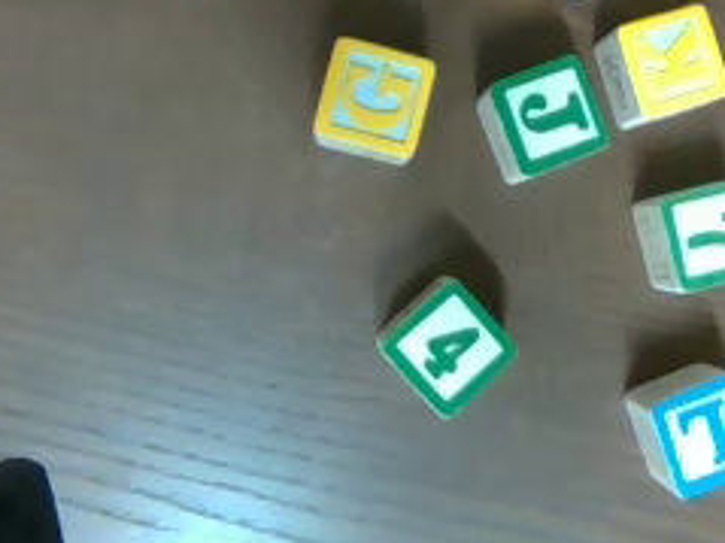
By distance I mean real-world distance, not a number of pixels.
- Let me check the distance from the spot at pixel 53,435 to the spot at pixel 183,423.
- 3.7 centimetres
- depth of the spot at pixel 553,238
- 31.8 centimetres
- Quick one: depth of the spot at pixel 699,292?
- 31.9 centimetres
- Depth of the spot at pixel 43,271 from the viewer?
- 31.6 centimetres
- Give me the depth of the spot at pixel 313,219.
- 31.7 centimetres
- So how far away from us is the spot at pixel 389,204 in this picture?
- 31.7 centimetres
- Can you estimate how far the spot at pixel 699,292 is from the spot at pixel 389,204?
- 10.7 centimetres
